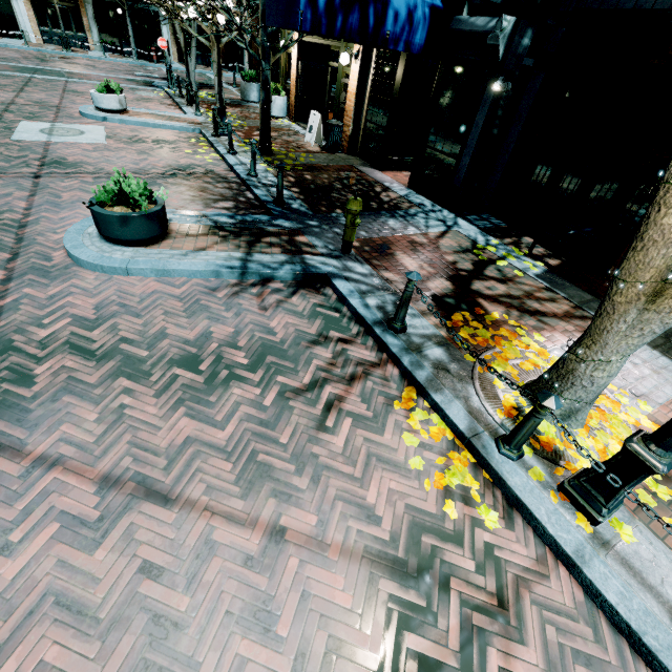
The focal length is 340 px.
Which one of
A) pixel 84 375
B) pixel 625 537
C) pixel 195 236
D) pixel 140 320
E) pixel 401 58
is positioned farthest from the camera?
pixel 401 58

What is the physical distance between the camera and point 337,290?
17.2ft

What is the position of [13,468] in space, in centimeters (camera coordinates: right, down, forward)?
(-260, 107, 271)

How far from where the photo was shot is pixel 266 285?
5242 mm

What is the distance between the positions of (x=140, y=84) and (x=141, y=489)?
75.2ft

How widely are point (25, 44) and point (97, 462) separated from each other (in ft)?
109

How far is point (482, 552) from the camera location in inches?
108

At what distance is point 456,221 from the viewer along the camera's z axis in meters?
8.38

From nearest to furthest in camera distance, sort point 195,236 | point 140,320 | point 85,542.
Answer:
point 85,542, point 140,320, point 195,236

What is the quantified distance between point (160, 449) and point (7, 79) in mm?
20223

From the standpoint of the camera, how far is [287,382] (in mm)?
3807

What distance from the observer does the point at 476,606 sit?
246 cm

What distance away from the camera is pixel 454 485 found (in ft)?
10.3

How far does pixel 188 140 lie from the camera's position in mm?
10977

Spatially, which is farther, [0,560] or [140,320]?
[140,320]

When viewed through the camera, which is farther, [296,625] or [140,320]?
[140,320]

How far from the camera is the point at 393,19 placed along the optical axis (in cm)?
696

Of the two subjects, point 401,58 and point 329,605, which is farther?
point 401,58

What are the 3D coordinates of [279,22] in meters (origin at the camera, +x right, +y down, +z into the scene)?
(-1.16, -6.49, 6.96)

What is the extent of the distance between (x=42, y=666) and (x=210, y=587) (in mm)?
926

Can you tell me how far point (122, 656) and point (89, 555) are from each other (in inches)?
26.7

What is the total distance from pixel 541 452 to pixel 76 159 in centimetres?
1112

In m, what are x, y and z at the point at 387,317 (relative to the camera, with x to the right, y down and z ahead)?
(0.74, -0.26, 4.81)
